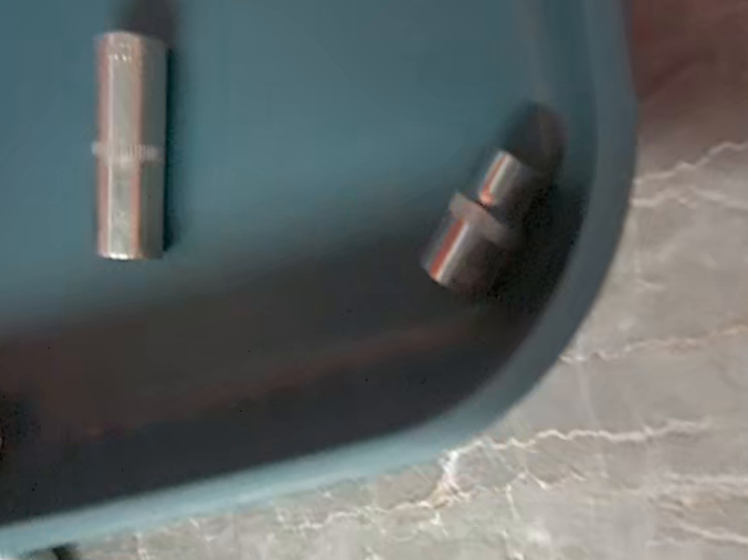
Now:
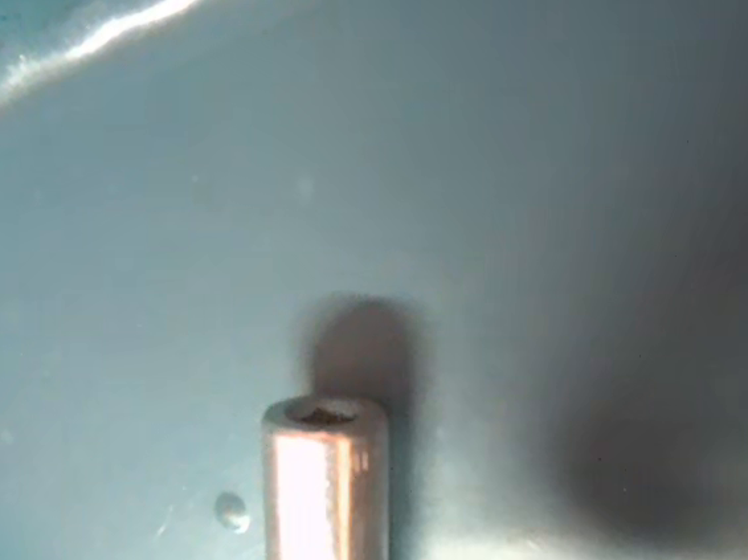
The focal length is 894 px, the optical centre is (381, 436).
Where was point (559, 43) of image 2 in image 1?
out of view
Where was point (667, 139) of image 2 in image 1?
out of view
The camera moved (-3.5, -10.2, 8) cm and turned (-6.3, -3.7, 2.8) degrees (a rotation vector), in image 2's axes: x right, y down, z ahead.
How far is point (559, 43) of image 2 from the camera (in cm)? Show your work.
Same point in image 1: out of view, so can't triangulate
Depth: about 10.4 cm
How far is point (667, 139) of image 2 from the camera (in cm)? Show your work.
Same point in image 1: out of view, so can't triangulate
Depth: about 10.3 cm
